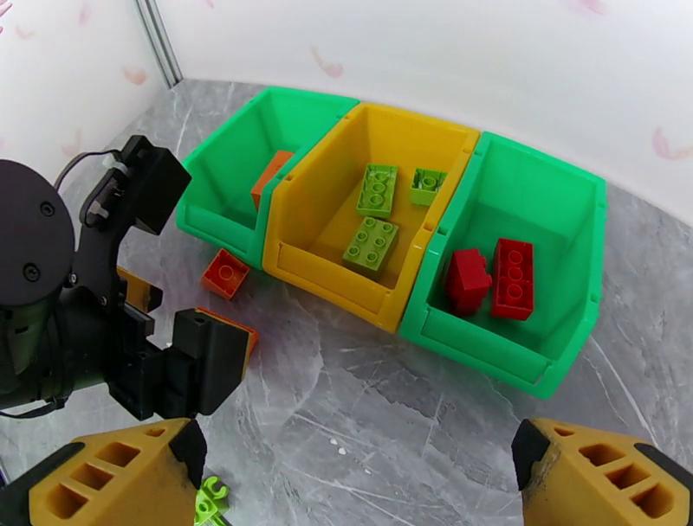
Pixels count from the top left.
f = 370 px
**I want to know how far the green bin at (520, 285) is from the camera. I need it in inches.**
10.6 in

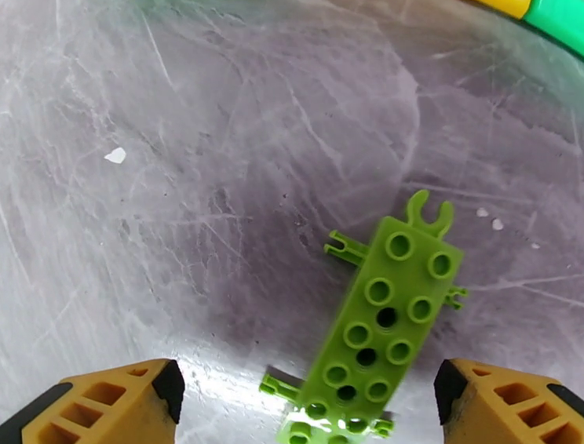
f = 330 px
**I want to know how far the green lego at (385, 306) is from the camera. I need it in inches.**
3.9 in

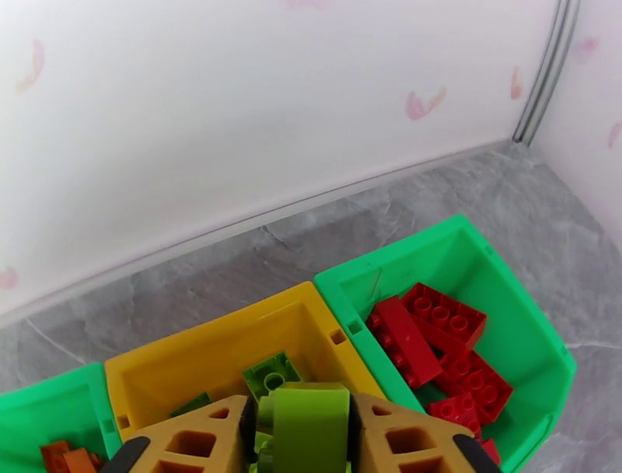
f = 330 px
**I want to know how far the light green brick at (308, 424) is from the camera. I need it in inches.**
2.9 in

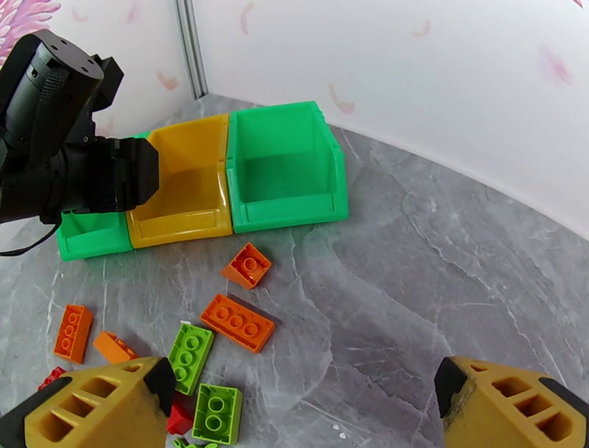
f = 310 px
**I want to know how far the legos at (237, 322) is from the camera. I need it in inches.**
10.5 in

